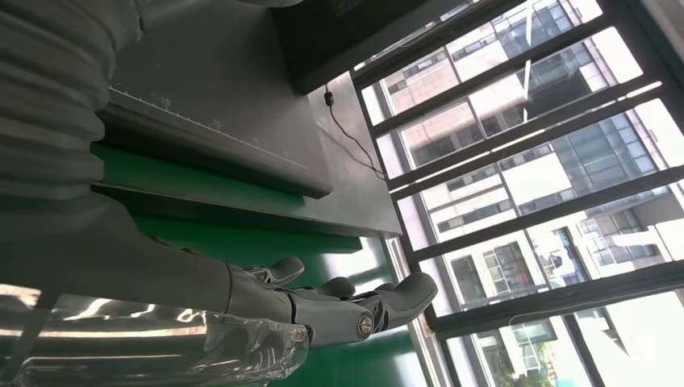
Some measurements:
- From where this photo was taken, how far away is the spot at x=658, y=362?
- 5.9 feet
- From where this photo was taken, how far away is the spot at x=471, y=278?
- 7.4 feet
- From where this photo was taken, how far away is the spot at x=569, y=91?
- 6.7 feet
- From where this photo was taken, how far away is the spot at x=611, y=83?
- 6.4 feet
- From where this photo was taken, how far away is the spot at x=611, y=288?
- 6.2 feet
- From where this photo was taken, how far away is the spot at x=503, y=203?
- 7.2 feet
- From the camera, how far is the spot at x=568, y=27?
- 6.8 feet
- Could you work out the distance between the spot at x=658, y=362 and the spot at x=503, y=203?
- 3.6 feet
